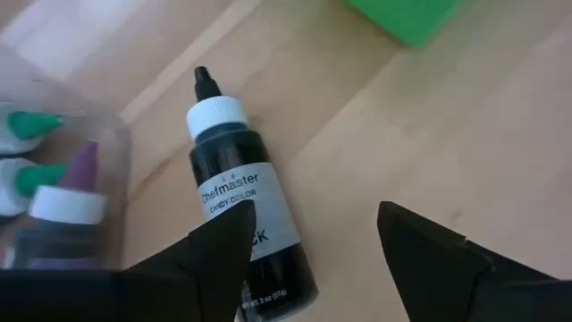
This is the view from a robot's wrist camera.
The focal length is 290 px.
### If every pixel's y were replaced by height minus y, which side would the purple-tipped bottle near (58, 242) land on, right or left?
Left

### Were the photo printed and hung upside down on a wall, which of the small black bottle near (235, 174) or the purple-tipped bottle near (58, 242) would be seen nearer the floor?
The small black bottle

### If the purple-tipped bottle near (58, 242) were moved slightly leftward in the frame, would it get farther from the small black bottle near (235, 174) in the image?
Yes

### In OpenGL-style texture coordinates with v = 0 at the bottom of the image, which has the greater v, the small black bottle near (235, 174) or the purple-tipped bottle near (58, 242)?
The small black bottle

